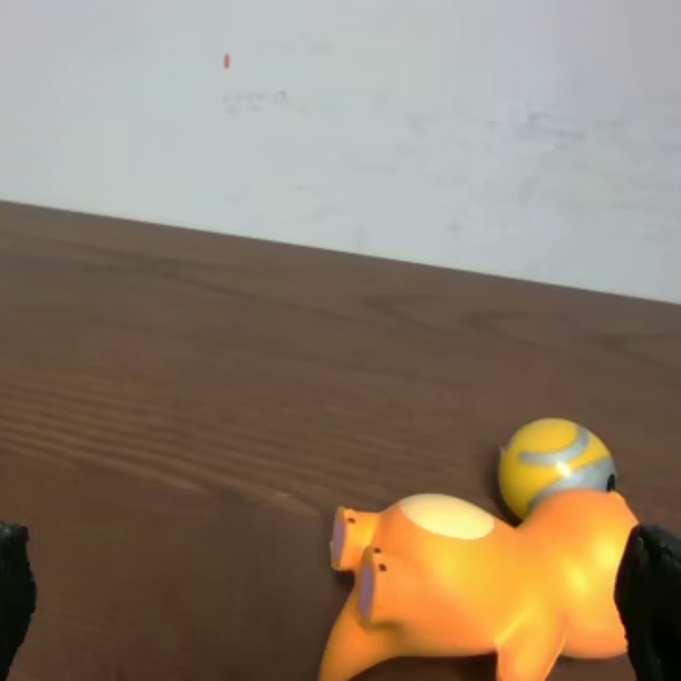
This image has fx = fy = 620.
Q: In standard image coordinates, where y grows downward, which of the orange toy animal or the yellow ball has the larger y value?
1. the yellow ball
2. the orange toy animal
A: 2. the orange toy animal
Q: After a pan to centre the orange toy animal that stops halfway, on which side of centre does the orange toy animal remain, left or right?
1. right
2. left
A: 1. right
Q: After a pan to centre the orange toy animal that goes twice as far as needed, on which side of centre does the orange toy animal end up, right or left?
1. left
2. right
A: 1. left
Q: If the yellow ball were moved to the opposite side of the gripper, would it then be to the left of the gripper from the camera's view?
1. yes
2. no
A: 1. yes
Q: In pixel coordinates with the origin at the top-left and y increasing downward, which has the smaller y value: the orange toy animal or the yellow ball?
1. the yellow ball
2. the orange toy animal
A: 1. the yellow ball
